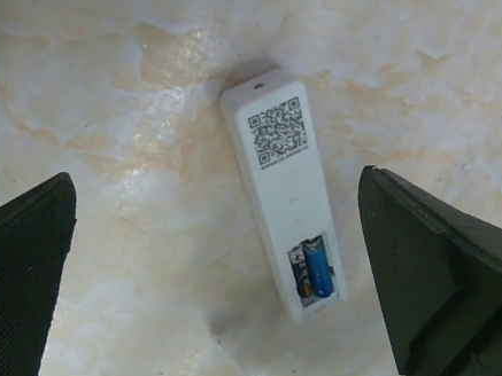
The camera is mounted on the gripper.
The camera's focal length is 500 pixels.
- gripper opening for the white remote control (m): 0.04
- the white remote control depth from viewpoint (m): 0.22
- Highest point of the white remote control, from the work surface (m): 0.02
